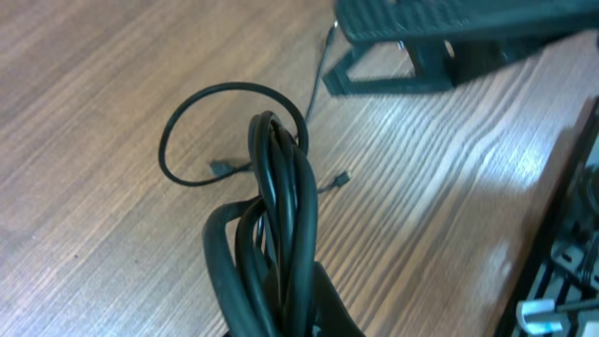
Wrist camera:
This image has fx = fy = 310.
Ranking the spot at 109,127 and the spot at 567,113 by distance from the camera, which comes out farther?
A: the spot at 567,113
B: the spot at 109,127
A
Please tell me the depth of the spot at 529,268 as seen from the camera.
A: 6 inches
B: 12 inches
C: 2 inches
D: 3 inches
B
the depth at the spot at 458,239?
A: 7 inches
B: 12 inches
B
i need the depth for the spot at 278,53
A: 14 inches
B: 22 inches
A
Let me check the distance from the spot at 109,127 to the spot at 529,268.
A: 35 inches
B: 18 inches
B
